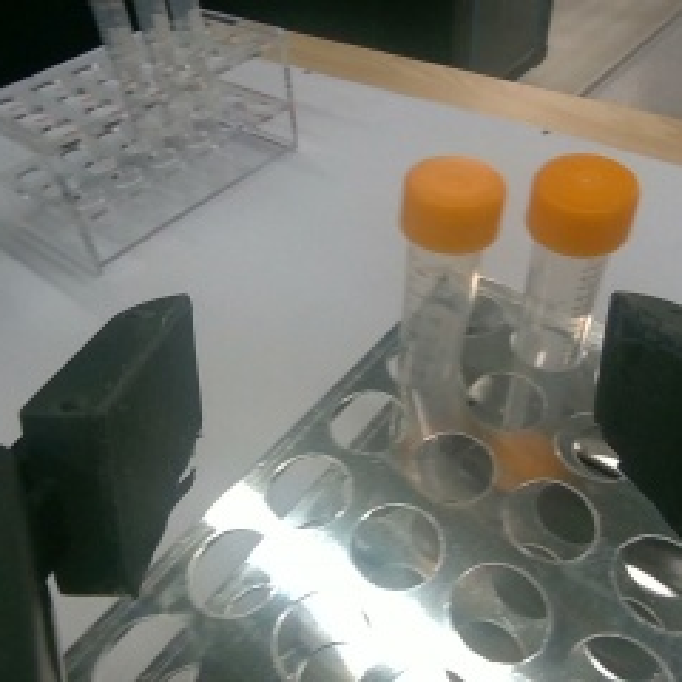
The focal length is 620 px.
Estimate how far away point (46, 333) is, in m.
0.289
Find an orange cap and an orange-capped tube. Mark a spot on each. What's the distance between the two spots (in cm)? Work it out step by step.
Orange cap: pixel (453, 200), depth ≈ 11.9 cm
Orange-capped tube: pixel (586, 188), depth ≈ 12.1 cm
Offset in the image plane ≈ 2.7 cm
Depth offset = 12.1 − 11.9 = 0.2 cm
Straight-line distance = √(offset in the image plane² + depth offset²) = √(2.7² + 0.2²) = 2.7 cm
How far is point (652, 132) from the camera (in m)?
0.427
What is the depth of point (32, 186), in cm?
32.4
